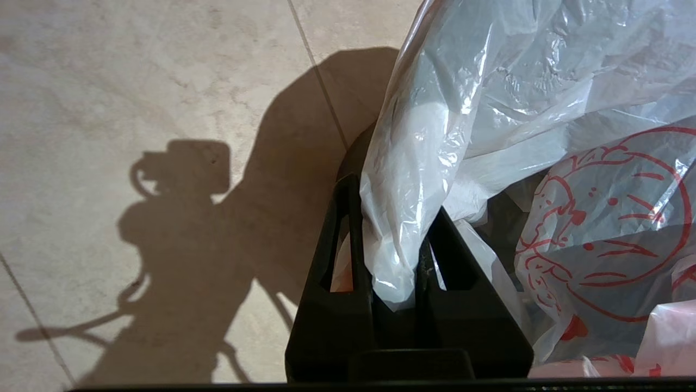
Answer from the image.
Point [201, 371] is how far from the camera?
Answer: 13.3 inches
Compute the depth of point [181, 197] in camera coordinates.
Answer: 12.7 inches
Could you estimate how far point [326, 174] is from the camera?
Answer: 14.3 inches
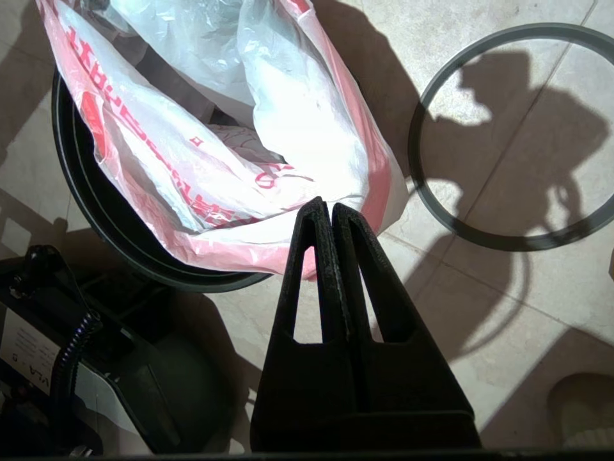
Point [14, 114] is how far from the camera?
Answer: 28.7 inches
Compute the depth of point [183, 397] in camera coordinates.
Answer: 22.6 inches
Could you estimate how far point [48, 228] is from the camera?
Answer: 30.4 inches
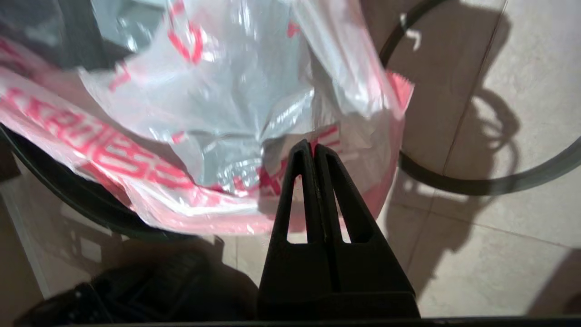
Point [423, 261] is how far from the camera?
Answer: 18.3 inches
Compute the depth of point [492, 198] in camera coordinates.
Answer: 15.5 inches
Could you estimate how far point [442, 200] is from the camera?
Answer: 16.4 inches
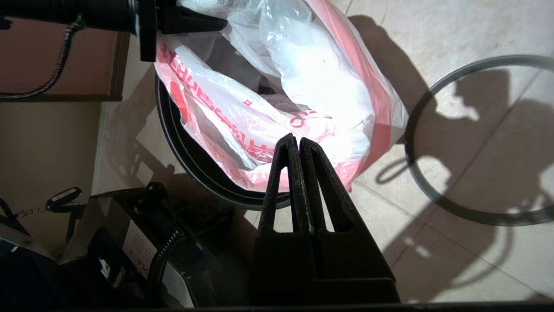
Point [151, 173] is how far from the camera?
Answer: 34.3 inches
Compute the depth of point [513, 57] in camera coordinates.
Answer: 15.6 inches
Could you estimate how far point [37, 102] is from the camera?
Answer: 31.0 inches
